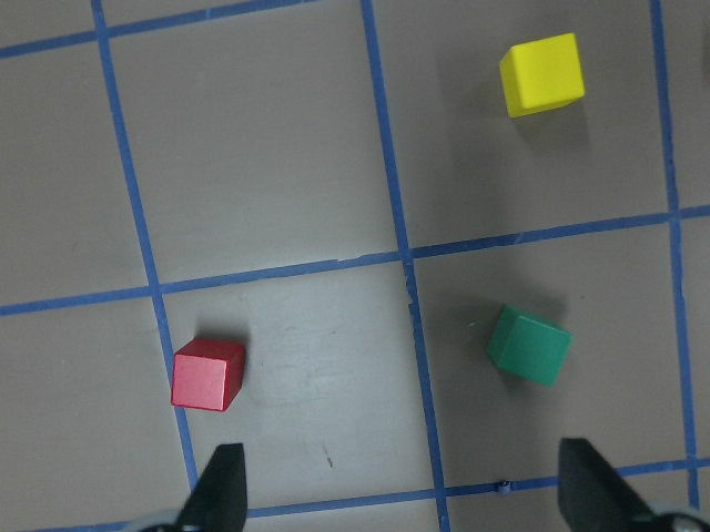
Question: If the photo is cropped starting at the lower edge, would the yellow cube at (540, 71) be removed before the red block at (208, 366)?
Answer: No.

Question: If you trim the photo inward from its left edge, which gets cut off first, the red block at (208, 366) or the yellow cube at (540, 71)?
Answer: The red block.

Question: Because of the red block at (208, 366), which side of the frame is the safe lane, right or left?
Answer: Right.

